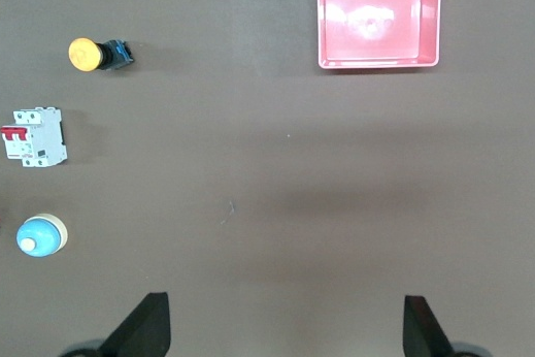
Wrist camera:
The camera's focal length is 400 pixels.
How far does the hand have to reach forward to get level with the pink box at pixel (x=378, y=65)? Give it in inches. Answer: 13.8 inches
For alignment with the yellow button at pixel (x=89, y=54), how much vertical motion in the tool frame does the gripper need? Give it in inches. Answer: up: 5.9 inches
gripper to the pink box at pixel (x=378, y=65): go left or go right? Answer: right
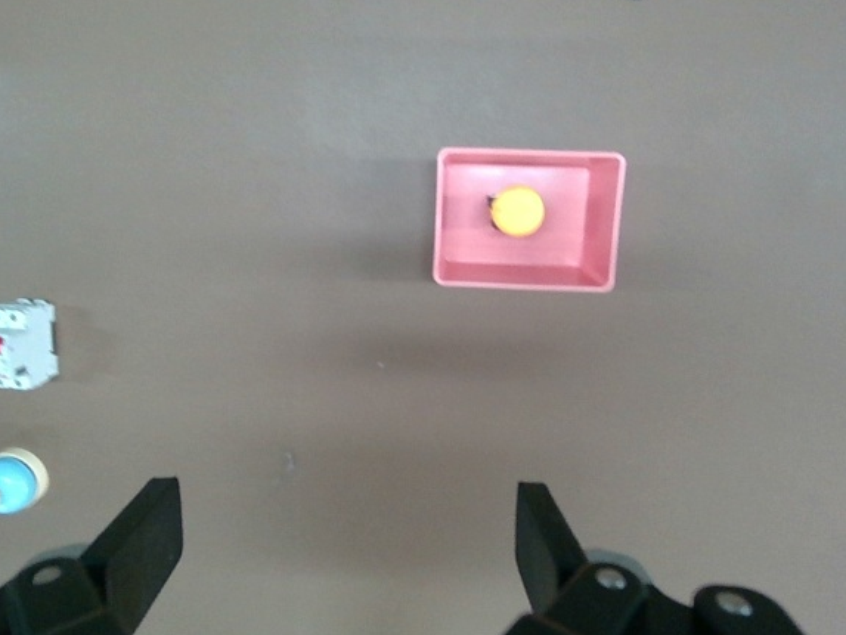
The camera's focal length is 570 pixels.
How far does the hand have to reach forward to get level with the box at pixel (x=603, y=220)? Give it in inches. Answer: 12.6 inches
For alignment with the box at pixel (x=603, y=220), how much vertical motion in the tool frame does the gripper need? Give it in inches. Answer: up: 3.1 inches
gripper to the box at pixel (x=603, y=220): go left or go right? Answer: right
